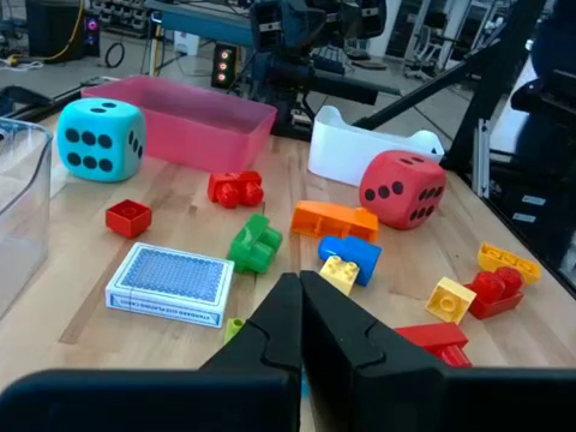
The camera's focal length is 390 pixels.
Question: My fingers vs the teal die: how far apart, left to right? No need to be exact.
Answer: Probably 192 mm left.

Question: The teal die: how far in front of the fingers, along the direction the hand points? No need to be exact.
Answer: About 345 mm along the axis.

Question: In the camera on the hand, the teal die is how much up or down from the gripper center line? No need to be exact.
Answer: Offset is 7 mm up.

